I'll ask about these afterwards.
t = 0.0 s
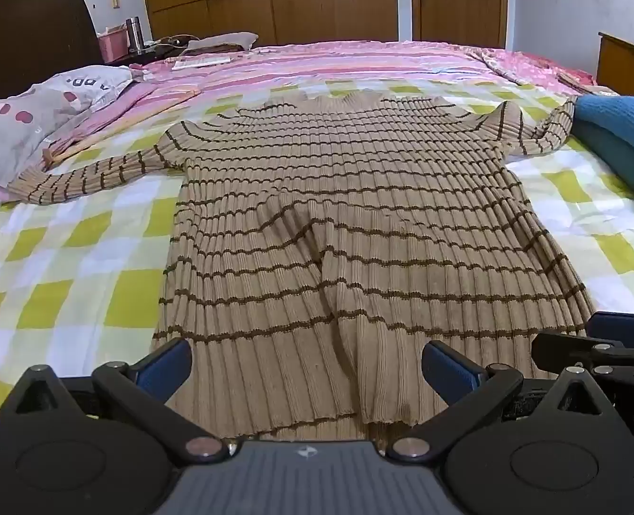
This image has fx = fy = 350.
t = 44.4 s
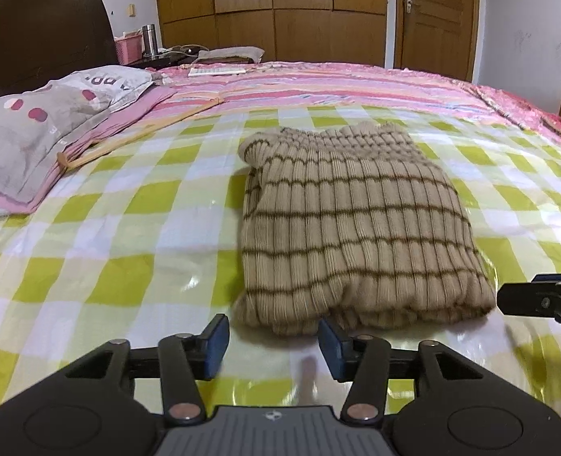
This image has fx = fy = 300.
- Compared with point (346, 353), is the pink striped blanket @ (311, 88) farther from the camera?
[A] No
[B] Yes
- [B]
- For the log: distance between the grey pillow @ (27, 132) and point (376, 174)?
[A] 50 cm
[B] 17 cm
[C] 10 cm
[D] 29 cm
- [A]
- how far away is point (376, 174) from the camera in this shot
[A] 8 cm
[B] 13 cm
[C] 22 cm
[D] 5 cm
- [C]
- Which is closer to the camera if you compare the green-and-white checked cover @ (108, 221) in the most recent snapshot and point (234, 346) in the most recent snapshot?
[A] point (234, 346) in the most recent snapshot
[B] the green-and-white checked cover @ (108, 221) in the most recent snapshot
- [A]
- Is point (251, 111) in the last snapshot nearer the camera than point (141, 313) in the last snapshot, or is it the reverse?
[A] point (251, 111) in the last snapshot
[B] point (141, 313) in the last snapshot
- [B]
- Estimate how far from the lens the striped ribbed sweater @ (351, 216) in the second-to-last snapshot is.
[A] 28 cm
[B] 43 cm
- [A]
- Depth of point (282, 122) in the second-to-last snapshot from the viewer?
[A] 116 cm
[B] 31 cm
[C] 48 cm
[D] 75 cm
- [C]
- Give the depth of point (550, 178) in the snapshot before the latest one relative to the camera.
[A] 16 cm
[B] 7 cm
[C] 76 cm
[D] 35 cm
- [D]
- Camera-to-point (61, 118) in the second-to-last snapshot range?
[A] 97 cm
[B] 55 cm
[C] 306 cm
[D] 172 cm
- [B]
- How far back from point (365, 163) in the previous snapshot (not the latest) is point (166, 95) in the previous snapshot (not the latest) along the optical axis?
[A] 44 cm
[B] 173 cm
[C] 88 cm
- [A]
